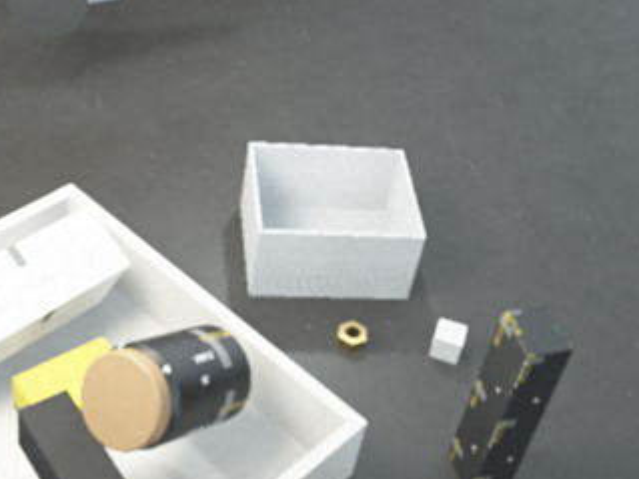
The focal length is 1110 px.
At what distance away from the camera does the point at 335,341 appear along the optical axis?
1083mm

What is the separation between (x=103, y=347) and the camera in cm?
97.8

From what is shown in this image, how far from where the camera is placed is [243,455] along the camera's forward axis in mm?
965

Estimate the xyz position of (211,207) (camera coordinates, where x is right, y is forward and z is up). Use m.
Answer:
(-0.116, 1.197, 0.034)

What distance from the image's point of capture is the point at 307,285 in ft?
3.64

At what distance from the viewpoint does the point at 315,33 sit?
1.48m

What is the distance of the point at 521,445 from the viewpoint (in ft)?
3.08

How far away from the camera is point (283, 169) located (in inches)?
46.23

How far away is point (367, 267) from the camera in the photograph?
1.10m

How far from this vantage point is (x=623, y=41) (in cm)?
159.0
